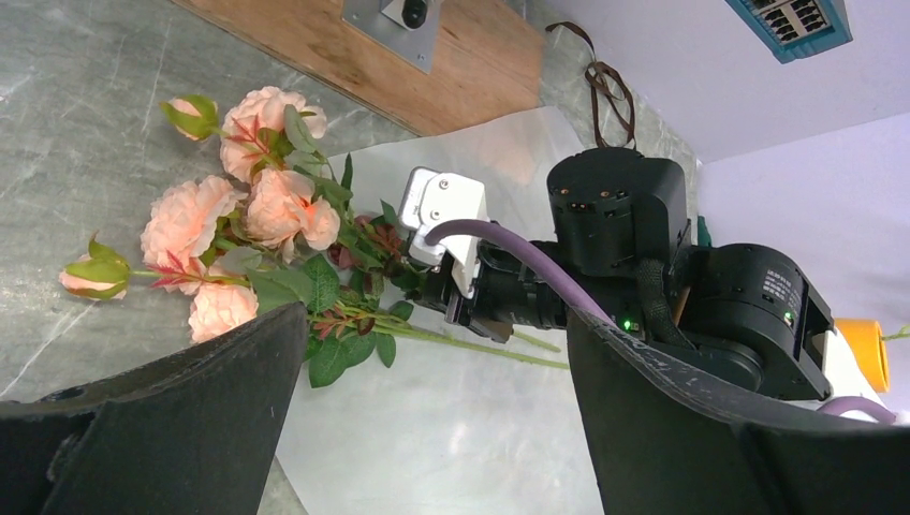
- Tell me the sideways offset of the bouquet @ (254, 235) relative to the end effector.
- 12.5 centimeters to the left to line up with the bouquet @ (254, 235).
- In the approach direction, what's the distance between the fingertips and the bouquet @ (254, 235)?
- Approx. 12.1 centimeters.
